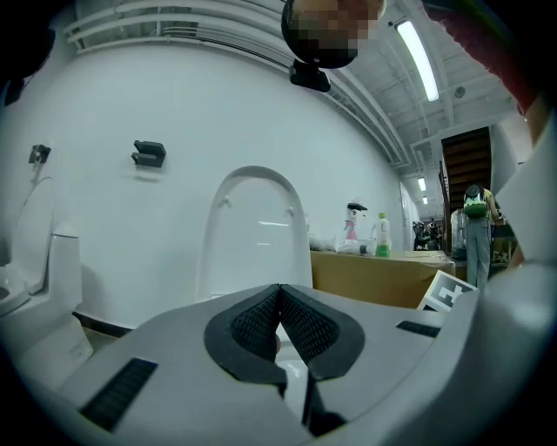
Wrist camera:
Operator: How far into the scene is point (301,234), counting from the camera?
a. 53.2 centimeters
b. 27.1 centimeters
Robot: a.
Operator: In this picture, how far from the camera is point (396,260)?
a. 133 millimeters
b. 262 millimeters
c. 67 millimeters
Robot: b.
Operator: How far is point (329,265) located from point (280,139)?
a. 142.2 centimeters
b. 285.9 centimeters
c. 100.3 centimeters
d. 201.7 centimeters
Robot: c.
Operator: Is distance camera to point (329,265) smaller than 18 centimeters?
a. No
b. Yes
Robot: a.
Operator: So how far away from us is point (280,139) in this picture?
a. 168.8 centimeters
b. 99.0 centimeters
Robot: b.
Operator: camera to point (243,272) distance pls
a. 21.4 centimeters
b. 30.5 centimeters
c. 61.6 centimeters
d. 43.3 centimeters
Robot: d.
